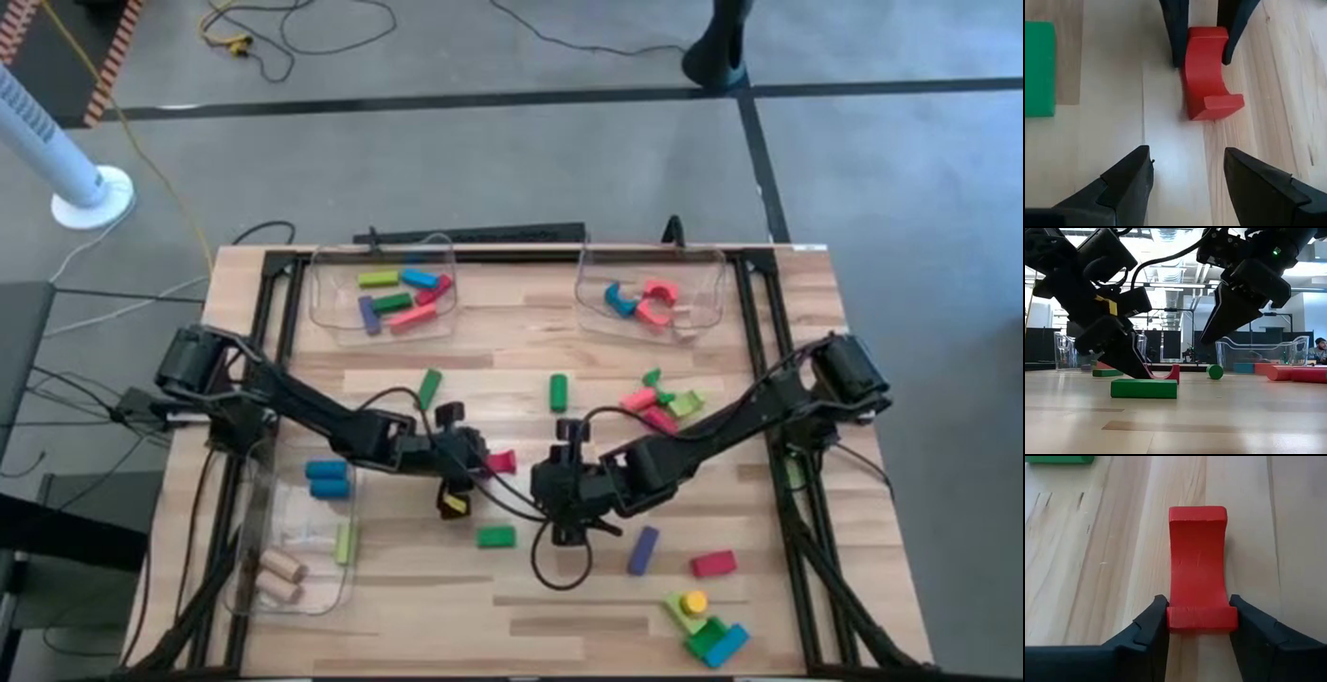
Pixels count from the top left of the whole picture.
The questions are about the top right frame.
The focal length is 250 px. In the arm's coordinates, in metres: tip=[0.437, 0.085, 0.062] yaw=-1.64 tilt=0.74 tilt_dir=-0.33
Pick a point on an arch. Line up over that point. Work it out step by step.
Arch: at (1211, 82)
Going straight down, the gripper lands at: (1159, 172)
Error right in the image ≈ 0.036 m
Error up in the image ≈ 0.065 m
Image right, in the arm's axes = (cos(yaw), sin(yaw)) = (cos(-1.64), sin(-1.64)) = (-0.069, -0.998)
Image up, in the arm's axes = (-sin(yaw), cos(yaw)) = (0.998, -0.069)
Move = error right × image right + error up × image up = 0.036 × (-0.069, -0.998) + 0.065 × (0.998, -0.069) = (0.062, -0.040) m
Goal = tip + move = (0.437, 0.085) + (0.062, -0.040) = (0.499, 0.045) m
Distance to move = √(0.062² + (-0.040)²) = 0.074 m
Lined up to begin with (within 0.02 m)? 0.074 ≥ 0.02, so no
